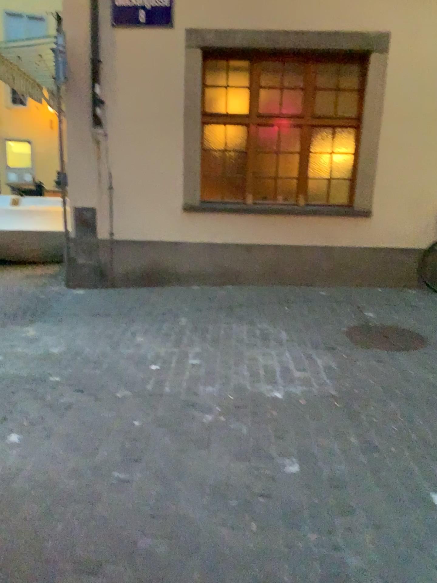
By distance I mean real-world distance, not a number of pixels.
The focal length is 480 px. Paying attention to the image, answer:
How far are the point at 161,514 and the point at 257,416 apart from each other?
1023 mm

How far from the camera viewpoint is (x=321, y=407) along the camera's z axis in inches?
120

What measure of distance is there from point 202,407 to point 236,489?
0.87m

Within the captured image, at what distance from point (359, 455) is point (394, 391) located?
963 millimetres

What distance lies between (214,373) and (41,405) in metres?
1.23

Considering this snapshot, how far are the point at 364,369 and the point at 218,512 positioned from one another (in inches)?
82.0

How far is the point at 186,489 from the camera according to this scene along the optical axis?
2184 millimetres

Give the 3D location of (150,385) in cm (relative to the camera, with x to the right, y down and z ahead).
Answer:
(-47, 70, 341)

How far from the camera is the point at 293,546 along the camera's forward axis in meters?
1.85

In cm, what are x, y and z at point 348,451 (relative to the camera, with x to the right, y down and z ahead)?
(69, 87, 254)

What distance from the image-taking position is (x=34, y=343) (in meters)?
4.34

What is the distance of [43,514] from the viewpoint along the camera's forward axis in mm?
2008

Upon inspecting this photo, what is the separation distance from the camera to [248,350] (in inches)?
165

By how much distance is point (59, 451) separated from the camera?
8.25 ft

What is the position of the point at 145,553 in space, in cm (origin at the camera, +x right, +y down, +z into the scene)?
(-27, 101, 182)

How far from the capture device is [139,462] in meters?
2.40

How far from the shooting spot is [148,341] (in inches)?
175
